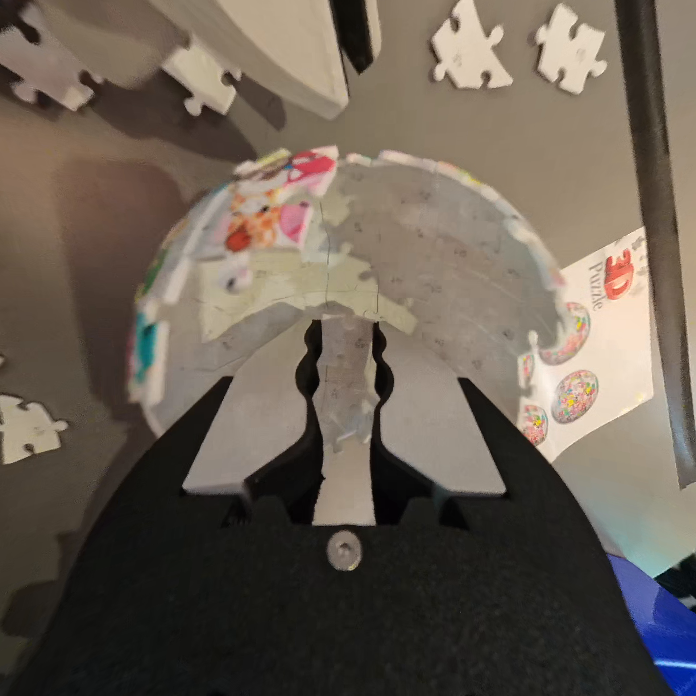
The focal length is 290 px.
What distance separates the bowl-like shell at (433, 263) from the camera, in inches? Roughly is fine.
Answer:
Its depth is about 5 in.
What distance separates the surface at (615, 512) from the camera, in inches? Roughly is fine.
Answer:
Its depth is about 11 in.
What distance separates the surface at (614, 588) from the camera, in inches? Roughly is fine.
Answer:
Its depth is about 2 in.
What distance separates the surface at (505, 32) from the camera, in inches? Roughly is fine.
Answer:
Its depth is about 5 in.
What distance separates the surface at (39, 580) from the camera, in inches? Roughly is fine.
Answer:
Its depth is about 7 in.
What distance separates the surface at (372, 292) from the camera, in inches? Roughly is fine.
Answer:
Its depth is about 6 in.
